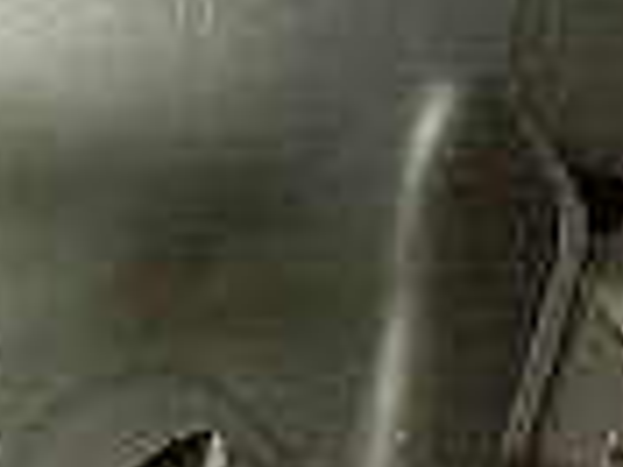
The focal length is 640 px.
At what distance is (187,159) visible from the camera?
7.39 inches

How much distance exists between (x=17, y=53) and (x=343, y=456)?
0.547 ft

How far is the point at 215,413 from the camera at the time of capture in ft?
0.68

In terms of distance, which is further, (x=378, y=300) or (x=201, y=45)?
(x=378, y=300)

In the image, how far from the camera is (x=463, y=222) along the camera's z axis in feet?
0.69

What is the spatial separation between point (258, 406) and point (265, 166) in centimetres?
8.0

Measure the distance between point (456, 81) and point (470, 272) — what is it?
0.07 meters

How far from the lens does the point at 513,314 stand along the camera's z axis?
20.5 centimetres

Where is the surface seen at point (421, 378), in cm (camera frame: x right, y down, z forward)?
(3.8, 5.0, 22.2)

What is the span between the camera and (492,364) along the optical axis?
21.0 cm

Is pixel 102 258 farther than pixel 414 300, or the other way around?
pixel 414 300

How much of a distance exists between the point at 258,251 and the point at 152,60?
66 millimetres

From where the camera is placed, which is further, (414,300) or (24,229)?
(414,300)

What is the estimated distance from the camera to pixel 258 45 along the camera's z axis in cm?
19.0

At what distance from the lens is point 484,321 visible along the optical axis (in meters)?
0.21

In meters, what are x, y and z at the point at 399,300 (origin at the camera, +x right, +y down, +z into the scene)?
(0.031, 0.023, 0.220)

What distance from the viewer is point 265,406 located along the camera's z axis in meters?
0.21

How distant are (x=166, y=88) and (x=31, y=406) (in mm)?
99

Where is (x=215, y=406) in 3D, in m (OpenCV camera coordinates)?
(-0.031, 0.056, 0.206)

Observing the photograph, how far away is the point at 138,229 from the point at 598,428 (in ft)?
0.50

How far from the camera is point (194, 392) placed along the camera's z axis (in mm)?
202
